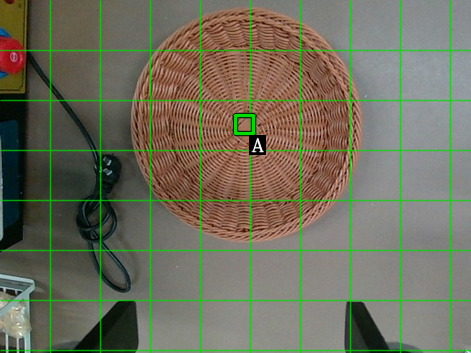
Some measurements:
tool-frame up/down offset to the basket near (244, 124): up 9 cm
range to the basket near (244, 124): 48 cm
